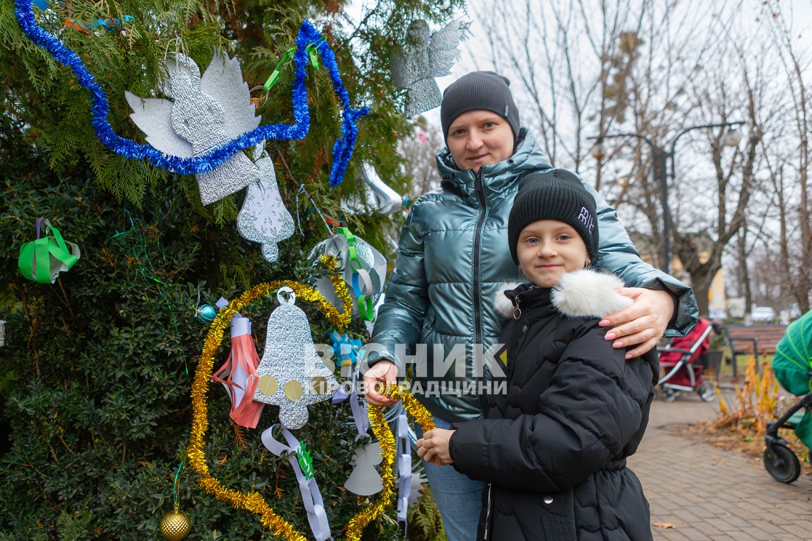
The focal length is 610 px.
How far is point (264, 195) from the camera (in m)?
1.956
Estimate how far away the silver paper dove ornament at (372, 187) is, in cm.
278.5
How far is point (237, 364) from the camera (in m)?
1.967
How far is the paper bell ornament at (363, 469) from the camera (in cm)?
216.6
